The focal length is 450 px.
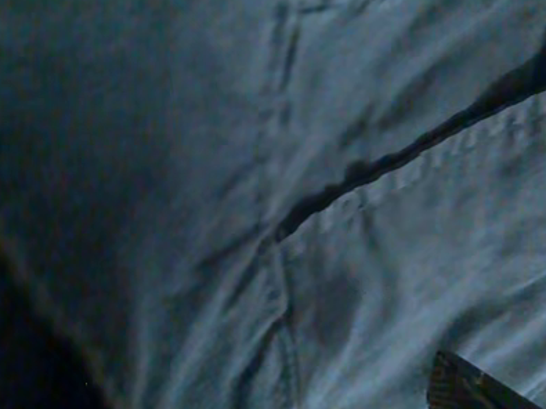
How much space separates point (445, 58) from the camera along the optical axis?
130 millimetres

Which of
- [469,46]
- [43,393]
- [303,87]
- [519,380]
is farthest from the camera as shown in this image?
[519,380]

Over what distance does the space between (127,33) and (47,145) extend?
26 millimetres

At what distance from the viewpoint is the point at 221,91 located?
0.096 metres

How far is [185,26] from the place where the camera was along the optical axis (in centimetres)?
8.7

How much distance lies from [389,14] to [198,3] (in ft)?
0.167

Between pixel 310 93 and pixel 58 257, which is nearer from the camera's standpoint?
pixel 58 257

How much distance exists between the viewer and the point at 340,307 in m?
0.135

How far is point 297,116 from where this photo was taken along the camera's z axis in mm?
110

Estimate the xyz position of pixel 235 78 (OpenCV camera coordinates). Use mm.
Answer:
(-8, -27, 97)

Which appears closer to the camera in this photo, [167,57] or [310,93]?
[167,57]

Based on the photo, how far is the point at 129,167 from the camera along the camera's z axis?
0.301 feet

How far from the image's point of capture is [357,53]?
0.369 ft

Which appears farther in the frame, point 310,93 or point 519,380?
point 519,380

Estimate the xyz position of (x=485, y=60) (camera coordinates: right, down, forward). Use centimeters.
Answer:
(6.4, -4.4, 13.8)

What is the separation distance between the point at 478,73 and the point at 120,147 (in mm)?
109

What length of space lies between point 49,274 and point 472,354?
153 mm

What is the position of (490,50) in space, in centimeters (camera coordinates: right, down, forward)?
(6.5, -4.6, 13.8)

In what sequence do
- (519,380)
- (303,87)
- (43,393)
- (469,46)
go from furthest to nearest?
(519,380) > (469,46) > (303,87) > (43,393)

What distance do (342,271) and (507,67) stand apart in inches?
3.29

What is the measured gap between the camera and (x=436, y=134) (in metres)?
0.137

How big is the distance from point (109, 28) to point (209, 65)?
0.021 m

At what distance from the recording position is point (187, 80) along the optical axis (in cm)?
9.2
